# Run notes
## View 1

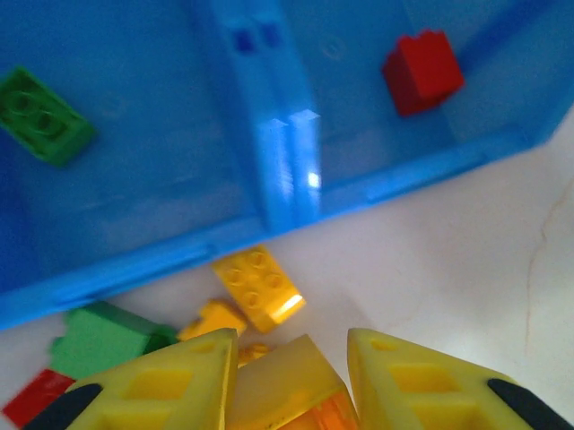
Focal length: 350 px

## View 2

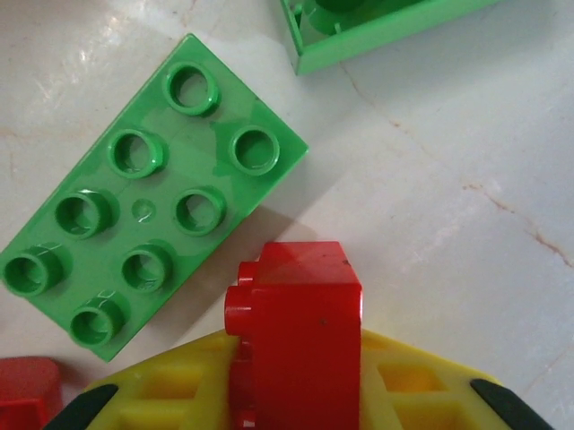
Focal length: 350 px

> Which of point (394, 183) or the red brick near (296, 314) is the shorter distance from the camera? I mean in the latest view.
The red brick near (296, 314).
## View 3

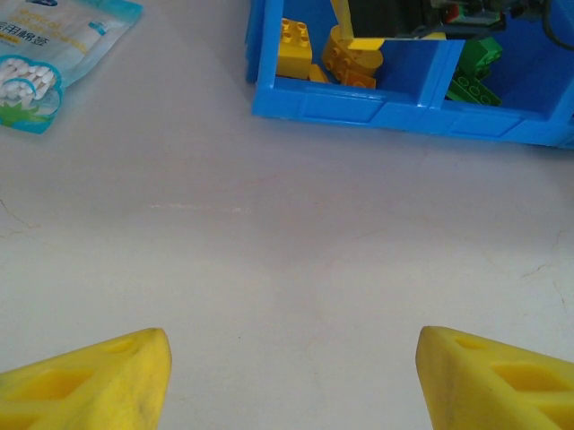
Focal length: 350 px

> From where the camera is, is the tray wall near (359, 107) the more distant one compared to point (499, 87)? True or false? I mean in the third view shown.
False.
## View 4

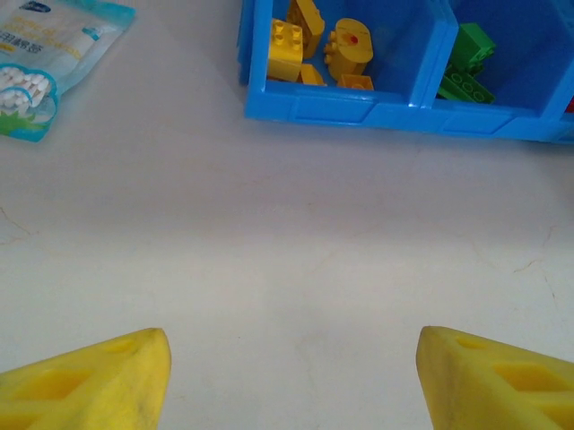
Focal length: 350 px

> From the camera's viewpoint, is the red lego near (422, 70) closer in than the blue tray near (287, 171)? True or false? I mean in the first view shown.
False.
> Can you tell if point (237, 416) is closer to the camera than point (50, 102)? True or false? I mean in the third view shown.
True.
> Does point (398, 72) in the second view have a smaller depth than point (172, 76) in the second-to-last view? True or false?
True.
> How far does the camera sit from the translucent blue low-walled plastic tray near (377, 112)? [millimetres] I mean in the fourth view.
309 mm.
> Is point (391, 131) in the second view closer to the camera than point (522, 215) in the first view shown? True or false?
True.
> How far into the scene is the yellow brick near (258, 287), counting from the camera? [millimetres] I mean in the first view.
200 mm.
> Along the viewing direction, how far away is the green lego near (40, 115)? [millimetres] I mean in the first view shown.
192 mm.
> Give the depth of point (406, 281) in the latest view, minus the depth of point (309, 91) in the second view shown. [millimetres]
214 mm.
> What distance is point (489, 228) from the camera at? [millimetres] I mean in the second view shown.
91 mm.
